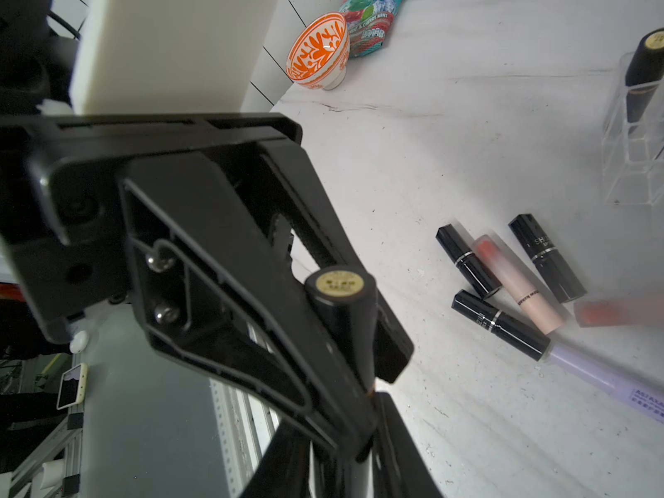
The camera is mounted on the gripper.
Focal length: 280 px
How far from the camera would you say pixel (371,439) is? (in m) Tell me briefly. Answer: Along the camera's viewing axis, pixel (371,439) is 0.072 m out.
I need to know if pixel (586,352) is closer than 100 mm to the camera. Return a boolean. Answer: False
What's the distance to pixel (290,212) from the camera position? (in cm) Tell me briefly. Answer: The camera sees pixel (290,212) at a depth of 9.5 cm.
